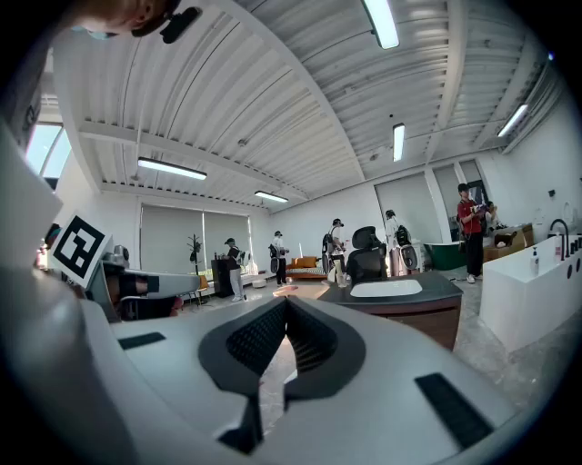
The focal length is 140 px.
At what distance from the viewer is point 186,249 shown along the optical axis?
3251 millimetres

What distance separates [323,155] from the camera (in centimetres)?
260.5

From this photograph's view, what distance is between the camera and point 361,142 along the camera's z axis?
7.294ft

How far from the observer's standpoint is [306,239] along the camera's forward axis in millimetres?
4835

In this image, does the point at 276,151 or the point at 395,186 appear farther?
the point at 395,186

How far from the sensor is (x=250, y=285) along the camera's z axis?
4233 millimetres

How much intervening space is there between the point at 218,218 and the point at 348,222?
4.094 metres

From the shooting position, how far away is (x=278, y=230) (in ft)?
18.151

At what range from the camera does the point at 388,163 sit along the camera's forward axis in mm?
2953

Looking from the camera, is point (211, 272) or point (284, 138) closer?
point (284, 138)

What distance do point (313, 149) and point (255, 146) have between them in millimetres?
1067

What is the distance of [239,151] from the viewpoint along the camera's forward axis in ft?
7.046

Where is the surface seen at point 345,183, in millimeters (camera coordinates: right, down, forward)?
(1647, -1439, 3871)

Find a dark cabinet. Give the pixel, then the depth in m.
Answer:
[400,304], 0.499 m

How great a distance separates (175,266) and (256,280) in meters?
2.371

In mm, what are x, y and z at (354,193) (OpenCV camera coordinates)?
(1944, -1122, 3909)

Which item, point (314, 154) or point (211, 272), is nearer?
point (314, 154)

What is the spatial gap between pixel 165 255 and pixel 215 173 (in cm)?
246.7
